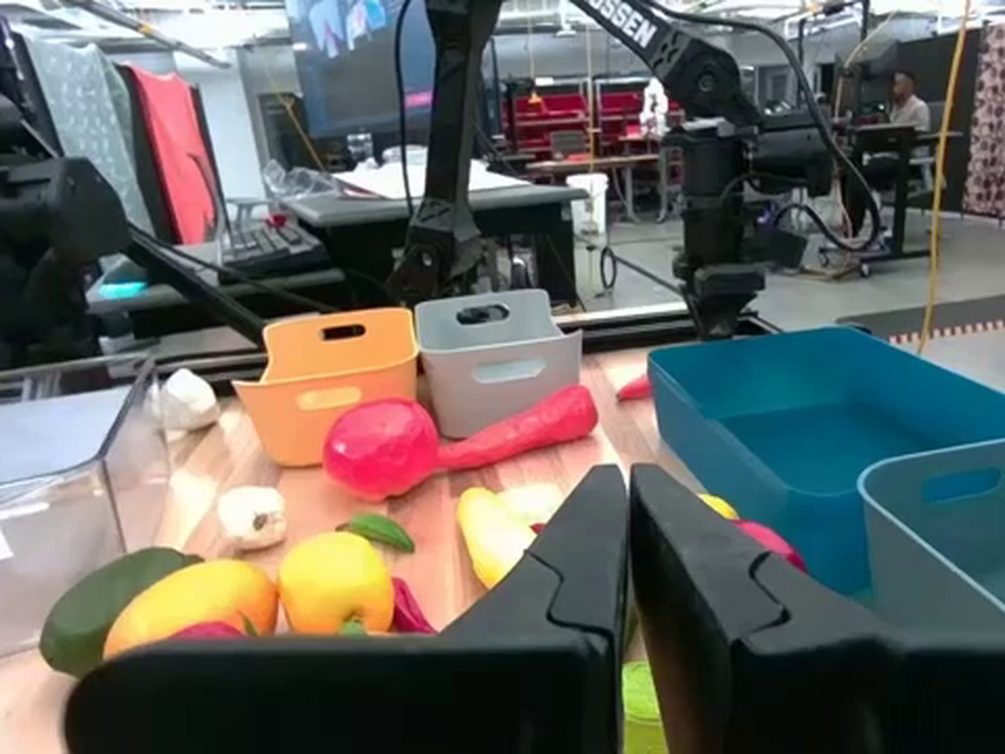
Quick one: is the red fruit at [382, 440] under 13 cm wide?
Yes.
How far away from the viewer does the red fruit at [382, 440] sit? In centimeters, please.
Approx. 47 cm.
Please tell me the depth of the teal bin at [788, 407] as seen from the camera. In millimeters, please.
Approx. 599 mm.
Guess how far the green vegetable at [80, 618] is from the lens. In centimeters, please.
Approx. 31 cm.
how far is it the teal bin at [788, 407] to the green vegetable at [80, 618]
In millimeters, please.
Approx. 516 mm.
